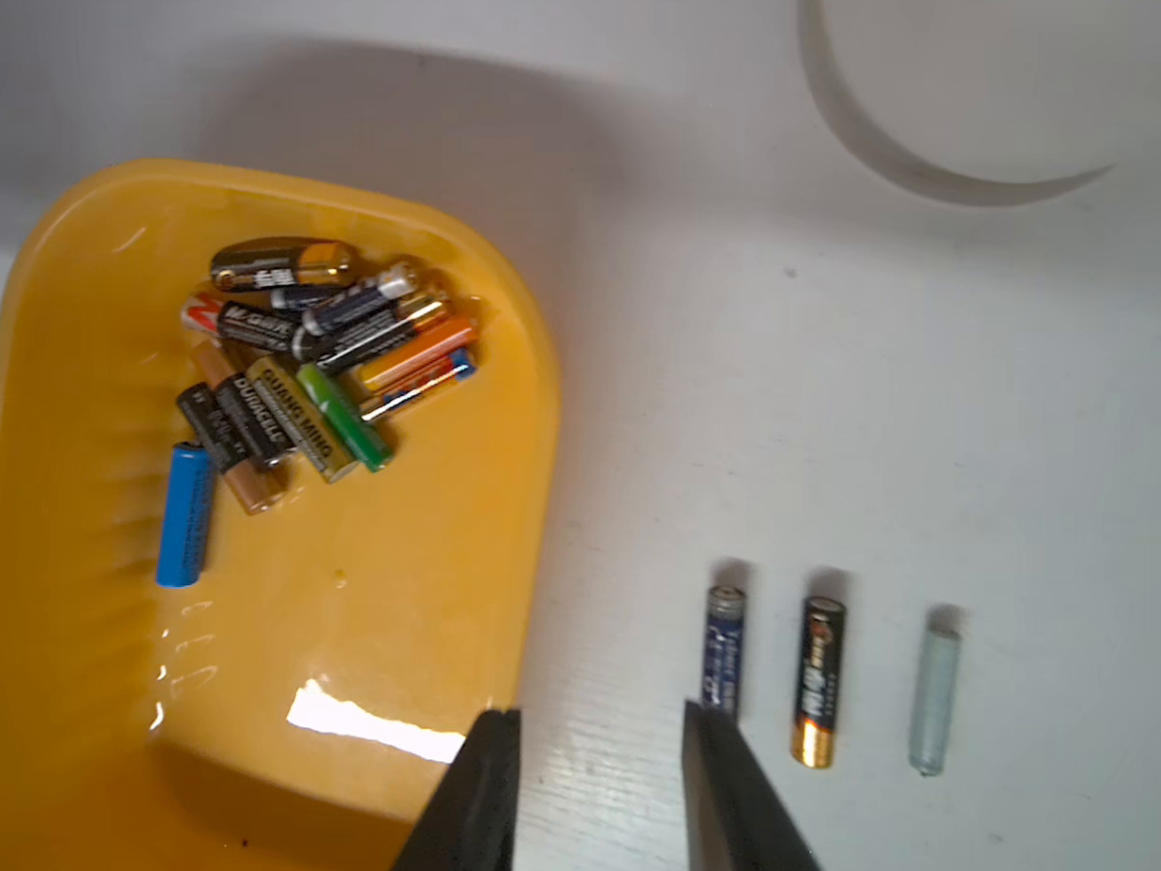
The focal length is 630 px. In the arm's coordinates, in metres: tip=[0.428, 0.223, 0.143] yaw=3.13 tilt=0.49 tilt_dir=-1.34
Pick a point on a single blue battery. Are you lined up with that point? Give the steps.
Single blue battery: at (182, 517)
Spot straight below the gripper: (640, 539)
Gap right in the picture ~ -0.166 m
Gap up in the picture ~ 0.005 m
Picture right, in the arm's axes = (cos(yaw), sin(yaw)) = (cos(3.13), sin(3.13)) = (-1.000, 0.012)
Picture up, in the arm's axes = (-sin(yaw), cos(yaw)) = (-0.012, -1.000)
Move = gap right * picture right + gap up * picture up = -0.166 * (-1.000, 0.012) + 0.005 * (-0.012, -1.000) = (0.166, -0.007) m
New position = tip + move = (0.428, 0.223) + (0.166, -0.007) = (0.594, 0.216) m
Length of the move = sqrt(0.166**2 + (-0.007)**2) = 0.166 m
Lined up (within 0.02 m)? 0.166 >= 0.02, so no
